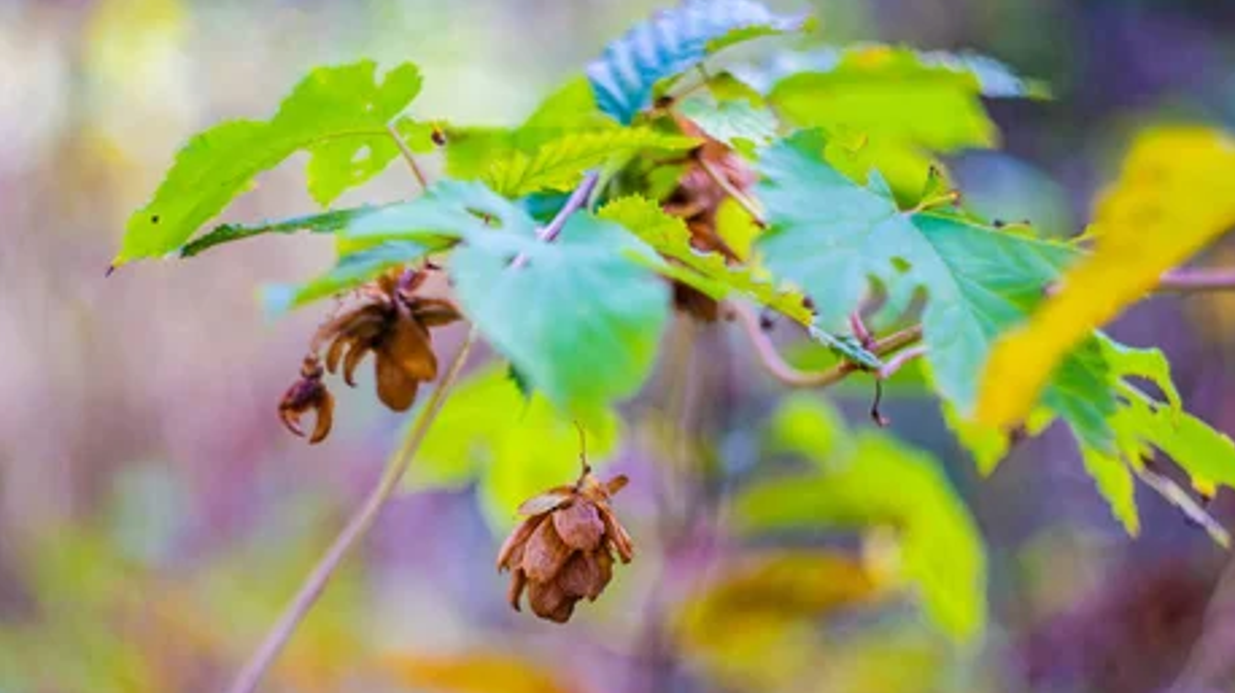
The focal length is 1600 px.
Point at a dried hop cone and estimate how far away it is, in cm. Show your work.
Position in the image: (564, 546)
Endpoints: (516, 610), (624, 475)
Size in the image = √((624 − 516)² + (610 − 475)²) = 173 px
Actual size ≈ 3.4 cm
Depth = focal length × actual size / size in the image = 1600 × 3.4 / 173 = 31.4 cm
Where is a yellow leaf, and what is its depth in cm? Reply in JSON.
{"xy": [1141, 246], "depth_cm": 25.6}
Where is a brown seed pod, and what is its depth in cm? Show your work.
Position in the image: (705, 203)
Endpoints: (699, 316), (710, 136)
Size in the image = √((710 − 699)² + (316 − 136)²) = 180 px
Actual size ≈ 4.0 cm
Depth = focal length × actual size / size in the image = 1600 × 4.0 / 180 = 35.6 cm
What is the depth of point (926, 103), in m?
0.390
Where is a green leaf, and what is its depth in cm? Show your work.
Position in the image: (926, 265)
Endpoints: (761, 173), (1112, 397)
Size in the image = √((1112 − 761)² + (397 − 173)²) = 416 px
Actual size ≈ 7.8 cm
Depth = focal length × actual size / size in the image = 1600 × 7.8 / 416 = 30.0 cm
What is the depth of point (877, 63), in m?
0.359
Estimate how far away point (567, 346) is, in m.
0.256
